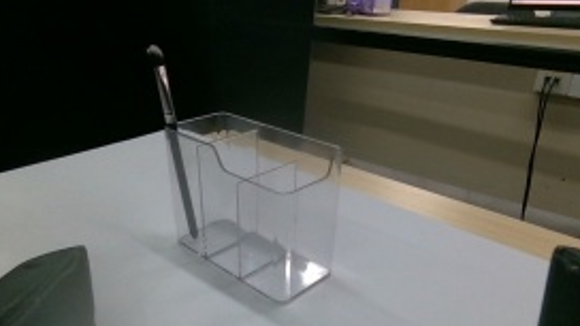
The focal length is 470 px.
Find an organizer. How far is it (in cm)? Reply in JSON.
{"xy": [254, 188], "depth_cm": 29.3}
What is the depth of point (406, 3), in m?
2.198
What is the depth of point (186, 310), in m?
0.318
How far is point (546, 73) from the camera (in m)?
1.236
